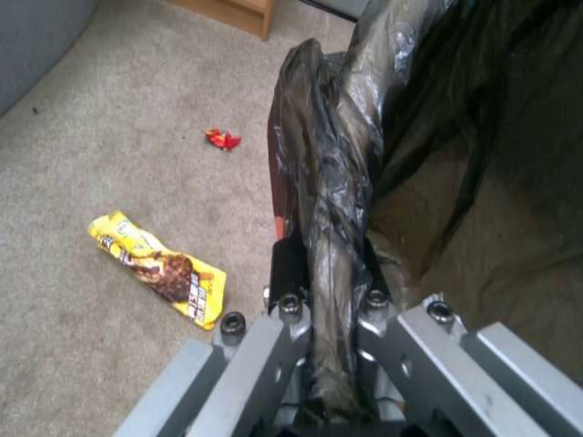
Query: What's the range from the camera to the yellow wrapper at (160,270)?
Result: 0.436 metres
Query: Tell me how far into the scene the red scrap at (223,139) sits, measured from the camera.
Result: 0.629 metres
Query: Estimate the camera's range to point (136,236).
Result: 0.454 metres
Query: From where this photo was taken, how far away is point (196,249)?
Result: 0.486 metres
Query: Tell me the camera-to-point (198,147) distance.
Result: 0.600 metres
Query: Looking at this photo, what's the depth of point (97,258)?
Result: 0.434 metres
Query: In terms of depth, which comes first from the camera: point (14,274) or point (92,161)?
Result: Point (14,274)
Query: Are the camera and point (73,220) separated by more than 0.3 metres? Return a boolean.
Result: True
